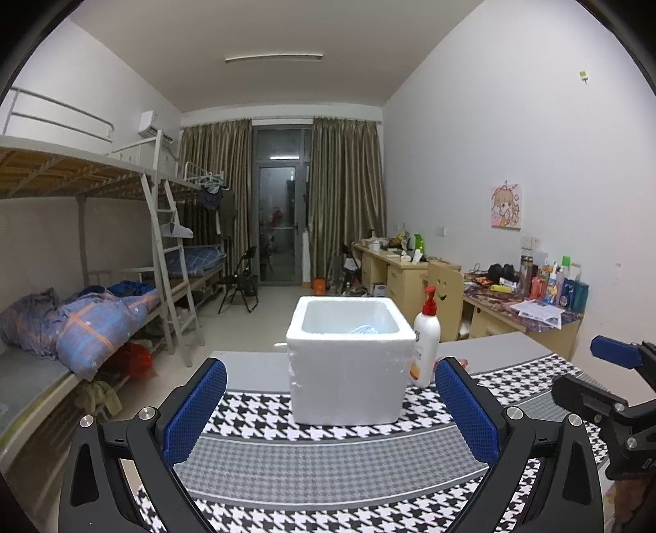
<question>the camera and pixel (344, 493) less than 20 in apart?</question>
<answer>yes</answer>
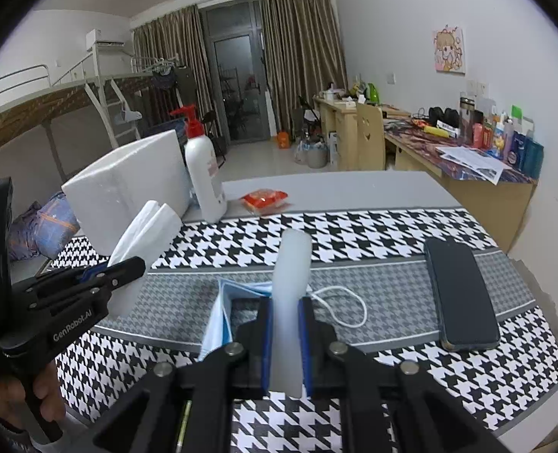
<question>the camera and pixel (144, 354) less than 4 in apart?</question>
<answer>no</answer>
